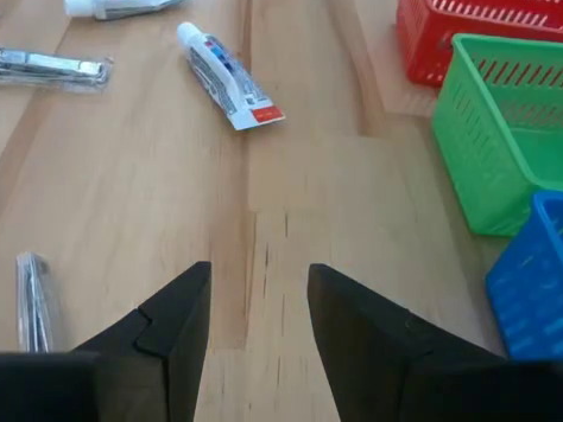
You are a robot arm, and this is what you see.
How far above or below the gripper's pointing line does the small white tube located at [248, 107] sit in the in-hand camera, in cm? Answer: up 3.3 centimeters
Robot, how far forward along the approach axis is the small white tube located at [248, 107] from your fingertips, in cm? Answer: about 14.7 centimeters
